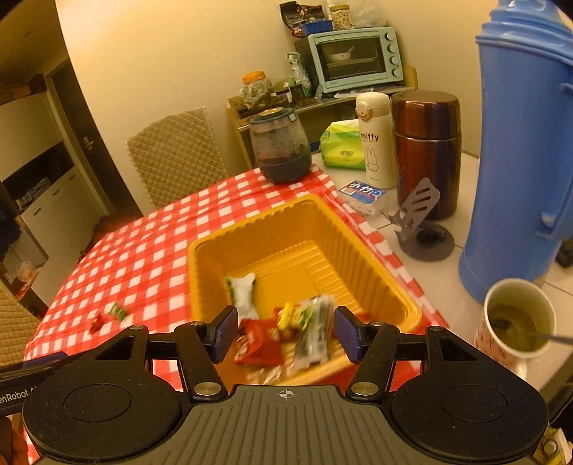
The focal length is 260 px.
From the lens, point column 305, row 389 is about 58 mm away.
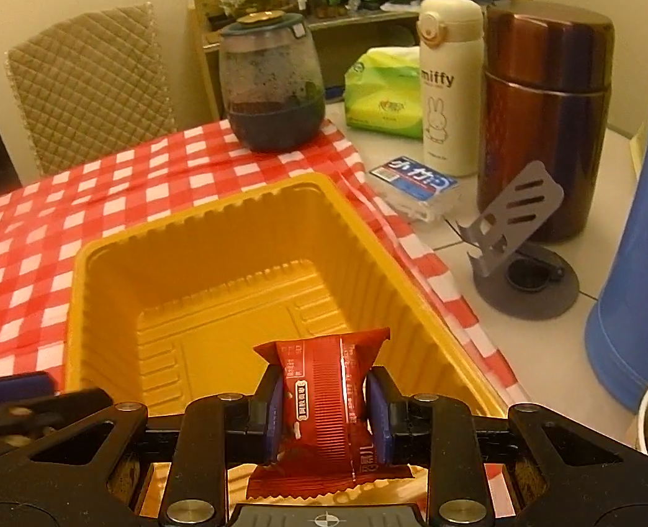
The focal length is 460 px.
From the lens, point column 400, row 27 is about 1105 mm away.
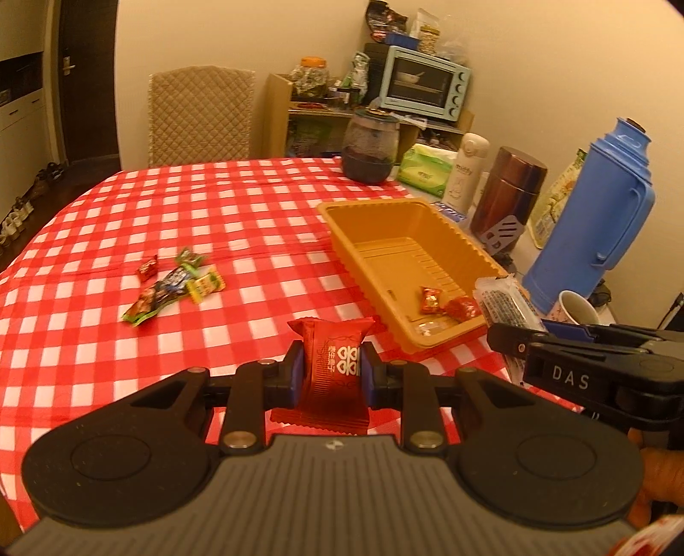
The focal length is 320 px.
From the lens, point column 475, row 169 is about 597 mm away.
